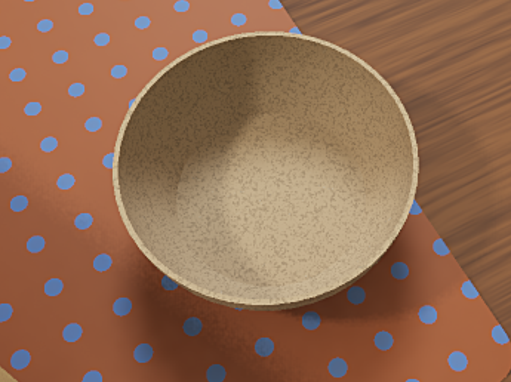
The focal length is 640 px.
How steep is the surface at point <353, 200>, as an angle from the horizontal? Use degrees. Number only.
0
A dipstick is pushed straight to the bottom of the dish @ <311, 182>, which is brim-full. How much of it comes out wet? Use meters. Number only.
0.047
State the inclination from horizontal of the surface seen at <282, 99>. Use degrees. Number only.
51
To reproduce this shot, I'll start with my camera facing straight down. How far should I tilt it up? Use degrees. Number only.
24
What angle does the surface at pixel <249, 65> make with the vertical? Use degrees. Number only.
17
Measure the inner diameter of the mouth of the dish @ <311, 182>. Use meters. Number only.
0.138
